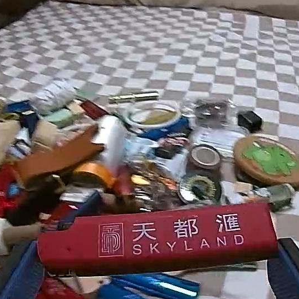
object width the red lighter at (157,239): 20 mm
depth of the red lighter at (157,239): 107 mm
